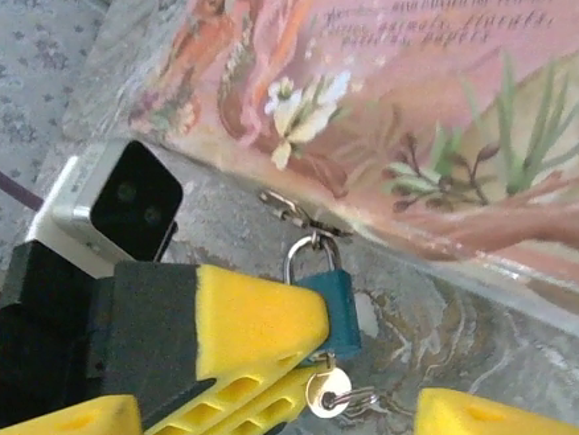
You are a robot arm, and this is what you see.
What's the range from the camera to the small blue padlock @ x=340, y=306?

About 15.6 centimeters.

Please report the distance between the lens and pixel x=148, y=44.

About 52.6 centimeters.

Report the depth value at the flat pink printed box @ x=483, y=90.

About 10.9 centimeters.

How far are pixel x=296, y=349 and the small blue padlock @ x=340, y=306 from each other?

About 2.1 centimeters.

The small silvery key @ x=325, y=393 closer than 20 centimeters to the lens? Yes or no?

Yes.

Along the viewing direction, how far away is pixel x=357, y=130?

About 13.0 centimeters.

